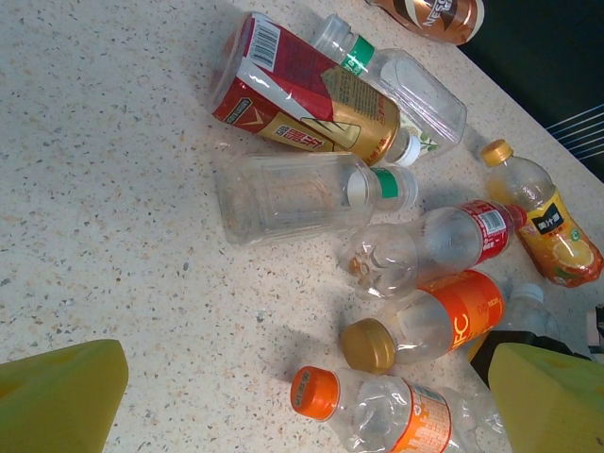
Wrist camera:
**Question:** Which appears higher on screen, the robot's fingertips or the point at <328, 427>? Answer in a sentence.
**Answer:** The robot's fingertips are higher in the image.

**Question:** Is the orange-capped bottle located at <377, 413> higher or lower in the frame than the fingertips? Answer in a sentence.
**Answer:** In the frame, the orange-capped bottle located at <377, 413> appears lower than the fingertips.

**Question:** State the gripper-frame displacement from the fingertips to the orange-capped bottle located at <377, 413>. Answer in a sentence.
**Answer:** I'd say 4.7 centimetres right, 14.6 centimetres down and 9.1 centimetres forward.

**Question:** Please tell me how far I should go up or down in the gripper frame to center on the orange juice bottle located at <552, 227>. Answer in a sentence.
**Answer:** The TCP, moving up or down in gripper coordinates to center on the orange juice bottle located at <552, 227>, needs to go 12.1 centimetres down.

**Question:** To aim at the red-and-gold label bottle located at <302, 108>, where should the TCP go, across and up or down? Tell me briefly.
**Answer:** Approximately 0.4 centimetres left and 3.1 centimetres up.

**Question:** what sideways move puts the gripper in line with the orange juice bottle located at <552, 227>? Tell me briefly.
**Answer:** Best guess: 28.3 centimetres right.

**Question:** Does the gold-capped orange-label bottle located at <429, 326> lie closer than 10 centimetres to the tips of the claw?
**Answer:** no

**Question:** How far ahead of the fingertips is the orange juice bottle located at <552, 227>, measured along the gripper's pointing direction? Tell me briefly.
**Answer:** Still 31.2 centimetres.

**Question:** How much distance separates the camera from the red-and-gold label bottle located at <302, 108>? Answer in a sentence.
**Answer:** It's roughly 25.0 centimetres from the lens.

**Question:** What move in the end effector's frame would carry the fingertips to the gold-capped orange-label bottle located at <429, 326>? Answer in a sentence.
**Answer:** The TCP reaches the gold-capped orange-label bottle located at <429, 326> after a tool-frame translation of 9.3 centimetres right, 12.1 centimetres down and 14.7 centimetres forward.

